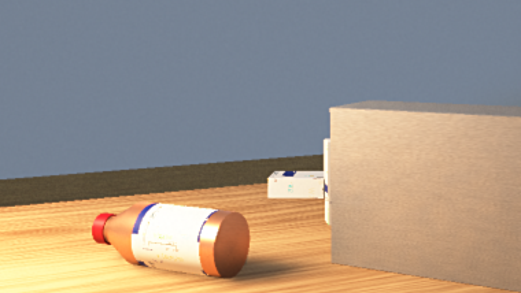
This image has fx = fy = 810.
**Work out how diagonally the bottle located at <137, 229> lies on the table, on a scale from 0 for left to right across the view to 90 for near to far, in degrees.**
31

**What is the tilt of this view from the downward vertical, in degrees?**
82

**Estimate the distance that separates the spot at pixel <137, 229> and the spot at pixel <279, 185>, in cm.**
34.2

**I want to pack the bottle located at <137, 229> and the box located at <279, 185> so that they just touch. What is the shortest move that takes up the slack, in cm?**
27.9

